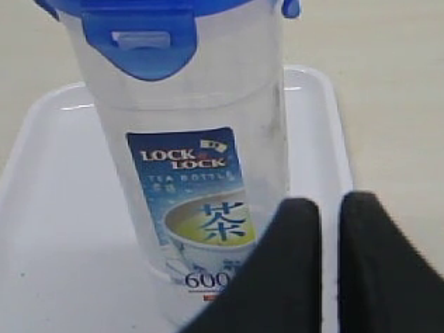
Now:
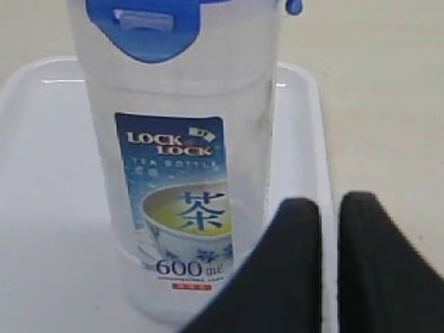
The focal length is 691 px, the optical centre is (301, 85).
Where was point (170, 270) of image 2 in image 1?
[199, 283]
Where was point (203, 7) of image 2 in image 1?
[198, 21]
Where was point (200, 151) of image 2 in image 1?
[213, 162]
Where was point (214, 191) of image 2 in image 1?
[232, 201]
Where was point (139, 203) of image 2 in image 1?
[161, 219]
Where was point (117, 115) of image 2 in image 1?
[128, 136]
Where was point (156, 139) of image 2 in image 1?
[169, 155]
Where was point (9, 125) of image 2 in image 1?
[32, 155]
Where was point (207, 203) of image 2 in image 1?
[227, 213]
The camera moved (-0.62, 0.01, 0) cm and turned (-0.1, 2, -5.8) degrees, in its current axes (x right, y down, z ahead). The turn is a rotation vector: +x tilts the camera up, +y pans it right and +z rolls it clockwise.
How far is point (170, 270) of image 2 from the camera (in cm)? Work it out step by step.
In image 1: (199, 283)
Lens distortion: small
With the camera's turn undone = (199, 283) rotated by (0.1, -2, 5.8) degrees = (155, 270)
Shift in x = 155 − 170 = -15 px
Pixels from centre = 155 − 301 = -146 px
Depth = (focal length × move right − pixels from centre × move ahead) / shift = (691 × (-0.62) − (-146) × 0) / (-15) = (-428.42 − 0) / (-15) = -428.42 / (-15) = 28.6 cm
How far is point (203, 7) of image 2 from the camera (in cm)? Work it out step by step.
In image 1: (198, 21)
Lens distortion: small
With the camera's turn undone = (198, 21) rotated by (0.1, -2, 5.8) degrees = (180, 8)
Shift in x = 180 − 203 = -23 px
Pixels from centre = 180 − 301 = -121 px
Depth = (focal length × move right − pixels from centre × move ahead) / shift = (691 × (-0.62) − (-121) × 0) / (-23) = (-428.42 − 0) / (-23) = -428.42 / (-23) = 18.6 cm
